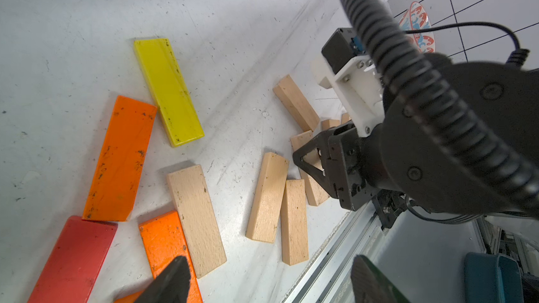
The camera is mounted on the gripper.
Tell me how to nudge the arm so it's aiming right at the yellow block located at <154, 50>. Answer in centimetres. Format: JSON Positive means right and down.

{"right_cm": -9.6, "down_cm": -7.2}

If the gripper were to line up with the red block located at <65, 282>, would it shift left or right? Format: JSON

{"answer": "left"}

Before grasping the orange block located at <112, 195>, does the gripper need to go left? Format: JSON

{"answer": true}

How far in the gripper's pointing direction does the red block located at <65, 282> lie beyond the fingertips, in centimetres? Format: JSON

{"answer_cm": 2.4}

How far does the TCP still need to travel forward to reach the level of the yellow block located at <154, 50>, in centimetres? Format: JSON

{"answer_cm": 13.7}

